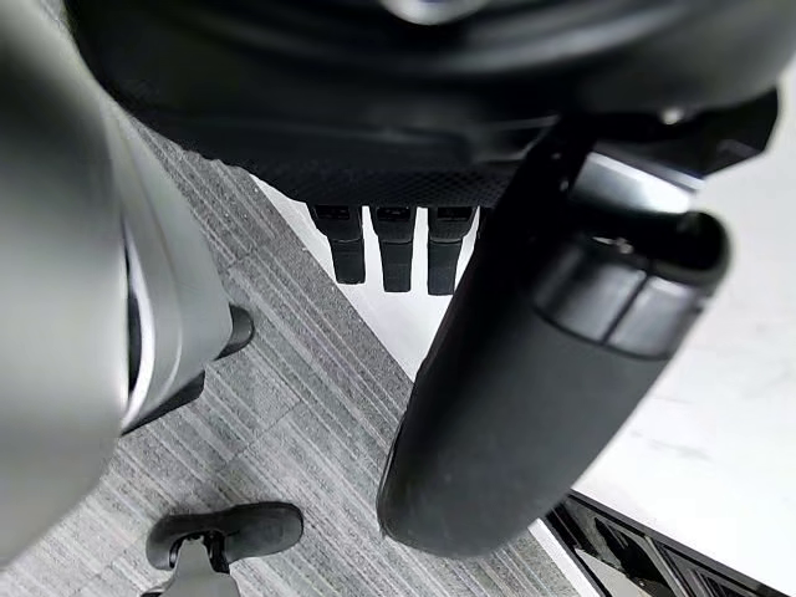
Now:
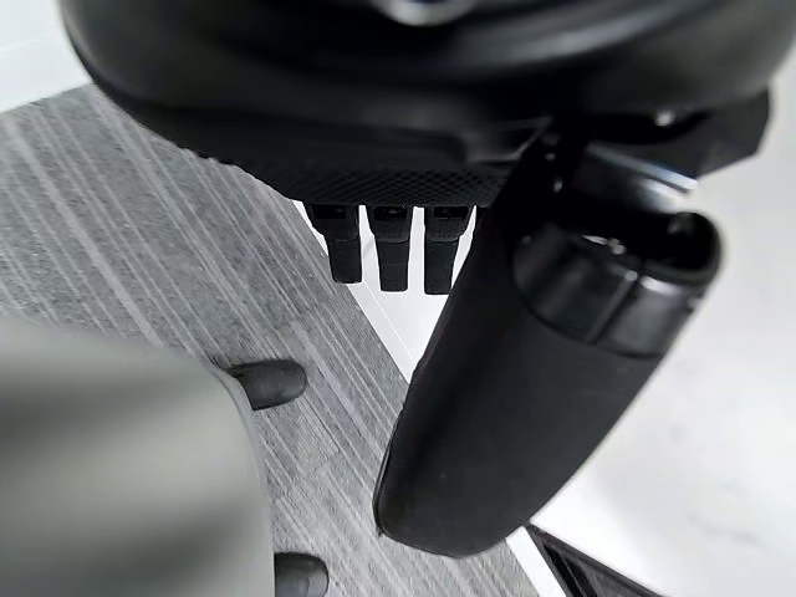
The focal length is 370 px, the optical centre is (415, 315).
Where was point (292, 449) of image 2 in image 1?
[249, 403]
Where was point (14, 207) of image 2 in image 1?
out of view
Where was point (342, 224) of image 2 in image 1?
on the gripper
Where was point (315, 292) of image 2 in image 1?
[253, 235]
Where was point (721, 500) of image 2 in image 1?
[666, 418]
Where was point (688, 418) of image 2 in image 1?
hidden
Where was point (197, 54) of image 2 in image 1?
on the gripper
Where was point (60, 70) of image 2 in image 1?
out of view
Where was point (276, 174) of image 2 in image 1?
on the gripper
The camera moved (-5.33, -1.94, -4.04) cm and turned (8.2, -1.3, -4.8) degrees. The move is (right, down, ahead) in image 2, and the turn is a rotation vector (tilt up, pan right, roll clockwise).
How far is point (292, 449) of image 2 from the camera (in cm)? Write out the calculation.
Same point in image 1: (249, 403)
Lens distortion: small
With the camera's turn undone = (249, 403) rotated by (-8.2, 1.3, 4.8) degrees = (243, 445)
Disparity in x = 243 - 292 = -49 px
Pixels from centre = 243 - 415 = -172 px
Depth = (focal length * move right - pixels from centre * move ahead) / disparity = (370 * (-5.33) - (-172) * (-4.04)) / (-49) = (-1972.1 - 694.88) / (-49) = -2666.98 / (-49) = 54.4 cm
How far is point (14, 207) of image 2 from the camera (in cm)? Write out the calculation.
Same point in image 1: out of view, so can't triangulate
Depth: about 48.2 cm
